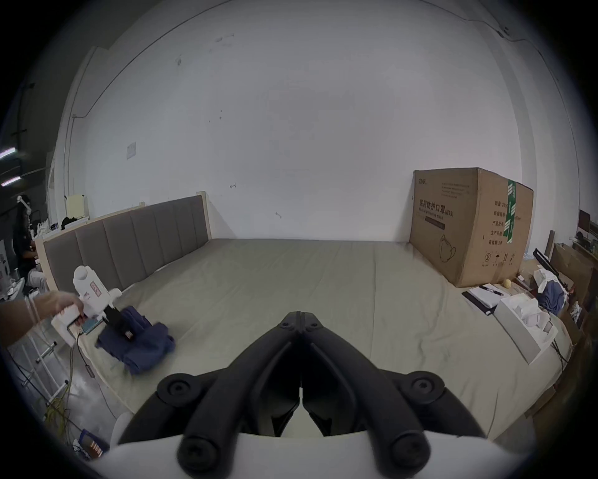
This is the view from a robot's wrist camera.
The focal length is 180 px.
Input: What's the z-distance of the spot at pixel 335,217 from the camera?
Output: I'd say 114.3 centimetres.
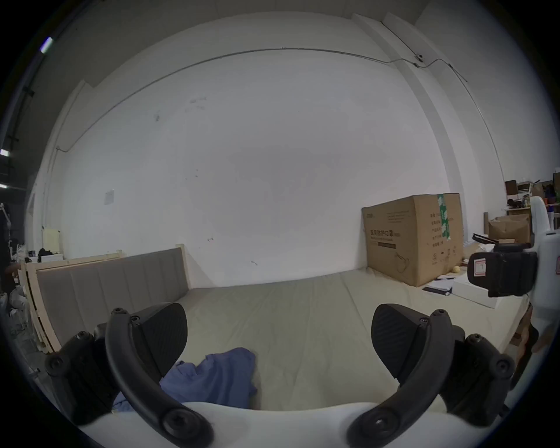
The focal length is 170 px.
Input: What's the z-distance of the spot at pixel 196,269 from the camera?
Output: I'd say 123.0 centimetres.
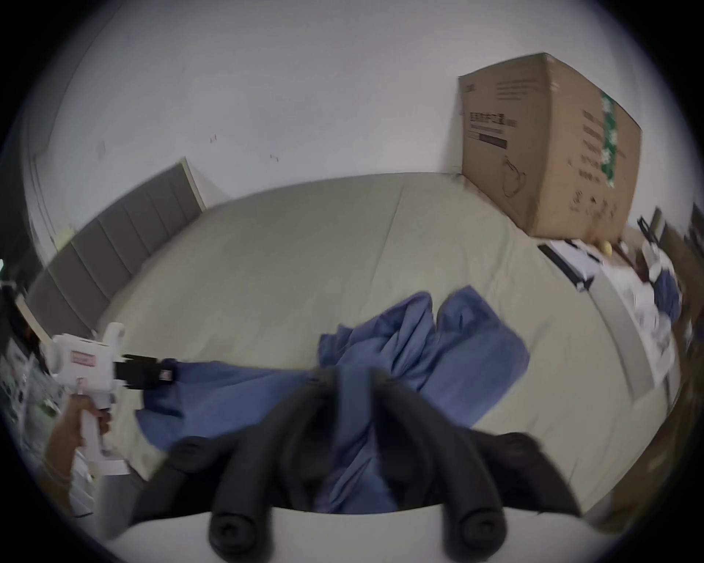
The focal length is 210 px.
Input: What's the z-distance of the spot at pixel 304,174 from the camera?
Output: I'd say 94.7 centimetres.
